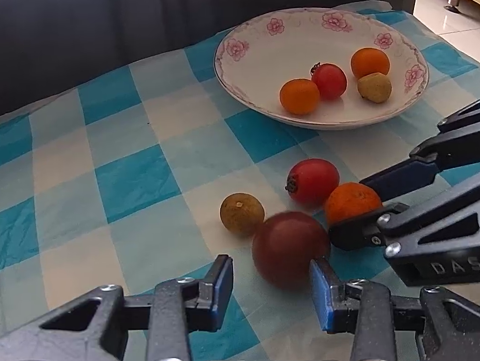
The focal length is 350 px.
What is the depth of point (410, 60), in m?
0.274
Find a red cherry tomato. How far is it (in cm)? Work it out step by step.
Location: (328, 76)
Edge pixels: (321, 63), (339, 97)
Size in pixels = √((339 - 321)² + (97 - 63)²) = 38 px
Physical size ≈ 3.0 cm
Distance = focal length · physical size / size in pixels = 350 · 3.0 / 38 = 27.6 cm
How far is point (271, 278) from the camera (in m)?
0.172
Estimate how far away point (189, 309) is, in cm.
9.6
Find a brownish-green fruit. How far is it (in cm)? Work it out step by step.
Location: (242, 214)
Edge pixels: (228, 229), (254, 197)
Size in pixels = √((254 - 228)² + (229 - 197)²) = 41 px
Physical size ≈ 2.4 cm
Distance = focal length · physical size / size in pixels = 350 · 2.4 / 41 = 20.5 cm
